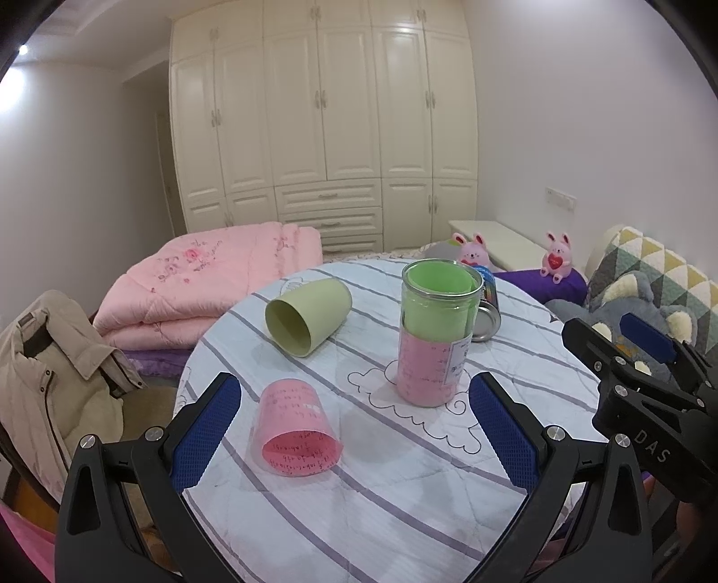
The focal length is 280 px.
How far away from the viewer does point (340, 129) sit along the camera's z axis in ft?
5.611

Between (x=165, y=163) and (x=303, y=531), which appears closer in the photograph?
(x=303, y=531)

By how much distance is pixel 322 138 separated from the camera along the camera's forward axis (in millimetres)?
1734

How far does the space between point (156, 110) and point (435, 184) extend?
3.533 m

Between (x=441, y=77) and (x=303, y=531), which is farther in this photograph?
(x=441, y=77)

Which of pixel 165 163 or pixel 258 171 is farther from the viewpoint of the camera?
pixel 165 163

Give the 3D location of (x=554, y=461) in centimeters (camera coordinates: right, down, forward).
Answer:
(5.4, 4.4, 4.9)

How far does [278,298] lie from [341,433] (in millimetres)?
166

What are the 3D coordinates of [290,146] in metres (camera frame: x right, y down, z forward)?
(-0.450, -1.070, 1.741)

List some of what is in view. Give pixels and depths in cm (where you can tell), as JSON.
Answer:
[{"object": "beige jacket", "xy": [53, 372]}, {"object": "pink cup", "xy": [294, 431]}, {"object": "round striped table", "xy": [404, 484], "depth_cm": 18.3}, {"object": "clear jar", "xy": [438, 345]}, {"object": "pale green cup", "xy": [309, 314], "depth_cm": 31.1}, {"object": "folded pink quilt", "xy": [211, 277], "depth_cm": 92.1}]

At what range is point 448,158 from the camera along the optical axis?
1.848 meters

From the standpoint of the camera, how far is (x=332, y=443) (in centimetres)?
18.8

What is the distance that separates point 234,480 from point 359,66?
87.29 inches

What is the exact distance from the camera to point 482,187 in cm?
187.4

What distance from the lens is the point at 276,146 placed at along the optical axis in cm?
173.1

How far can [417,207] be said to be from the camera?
2028 millimetres

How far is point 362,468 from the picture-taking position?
19.9 centimetres

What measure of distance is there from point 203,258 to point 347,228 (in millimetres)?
1200
